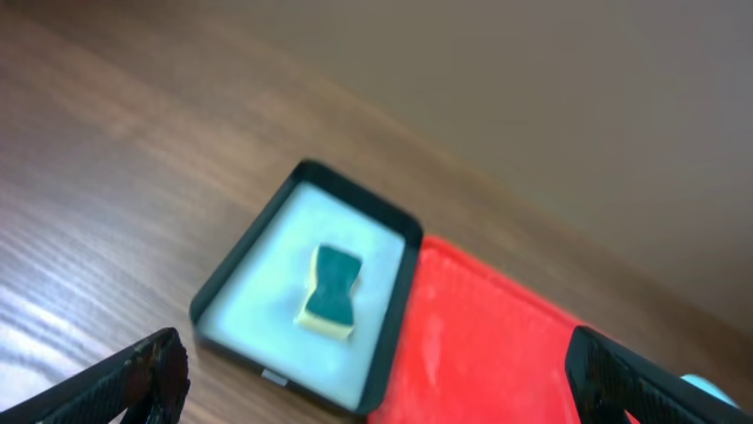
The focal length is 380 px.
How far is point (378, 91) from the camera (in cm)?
70.7
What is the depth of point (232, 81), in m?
0.593
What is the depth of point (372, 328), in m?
0.427
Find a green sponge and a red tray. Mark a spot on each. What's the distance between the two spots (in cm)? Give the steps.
Green sponge: at (325, 316), depth ≈ 37.7 cm
Red tray: at (485, 339), depth ≈ 49.0 cm
Difference in the image plane ≈ 20.0 cm
Depth difference = 49.0 − 37.7 = 11.3 cm
Distance = √(difference in the image plane² + depth difference²) = √(20.0² + 11.3²) = 23.0 cm
